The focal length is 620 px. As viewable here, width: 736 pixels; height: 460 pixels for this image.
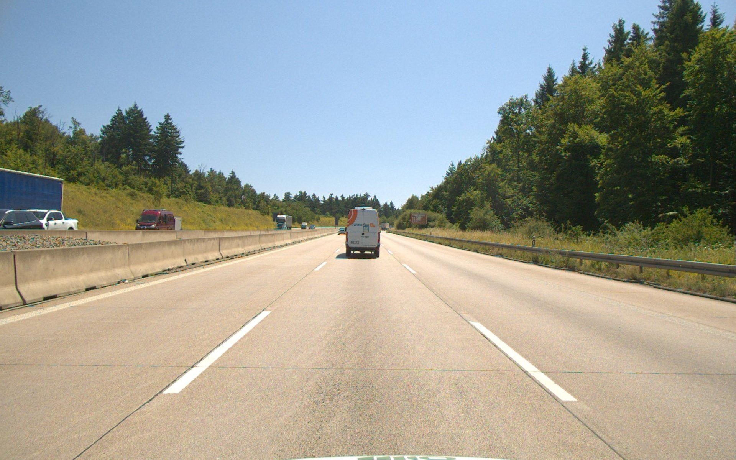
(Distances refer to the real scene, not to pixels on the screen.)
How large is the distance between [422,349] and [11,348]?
5140 millimetres

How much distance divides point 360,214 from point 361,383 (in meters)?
27.1

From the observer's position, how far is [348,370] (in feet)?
22.3

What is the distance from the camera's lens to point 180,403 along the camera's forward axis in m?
5.45

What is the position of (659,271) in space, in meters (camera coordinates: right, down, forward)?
(9.40, 1.40, 20.37)

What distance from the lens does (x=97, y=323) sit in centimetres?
977

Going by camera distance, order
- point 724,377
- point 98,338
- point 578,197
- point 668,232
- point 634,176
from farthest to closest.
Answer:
point 578,197
point 634,176
point 668,232
point 98,338
point 724,377

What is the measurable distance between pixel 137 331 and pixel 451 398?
548 centimetres

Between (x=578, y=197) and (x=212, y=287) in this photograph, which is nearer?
(x=212, y=287)

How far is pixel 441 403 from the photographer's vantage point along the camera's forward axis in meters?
5.54

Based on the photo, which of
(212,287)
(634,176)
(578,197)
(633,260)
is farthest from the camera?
(578,197)

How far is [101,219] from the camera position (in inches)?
3035

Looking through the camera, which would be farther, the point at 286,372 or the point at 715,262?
the point at 715,262

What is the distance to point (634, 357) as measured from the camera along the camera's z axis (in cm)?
789

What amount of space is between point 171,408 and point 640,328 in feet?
26.1

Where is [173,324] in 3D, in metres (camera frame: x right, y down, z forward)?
(-3.17, 1.48, 9.78)

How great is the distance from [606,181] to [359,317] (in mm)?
49567

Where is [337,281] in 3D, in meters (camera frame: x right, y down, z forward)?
(-1.13, 1.59, 18.86)

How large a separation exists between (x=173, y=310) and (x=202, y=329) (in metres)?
2.30

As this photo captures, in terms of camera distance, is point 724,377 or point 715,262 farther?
point 715,262

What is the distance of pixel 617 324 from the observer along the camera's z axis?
10.6m

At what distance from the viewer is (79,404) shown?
5.38 metres

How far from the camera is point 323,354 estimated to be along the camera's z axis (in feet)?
24.7
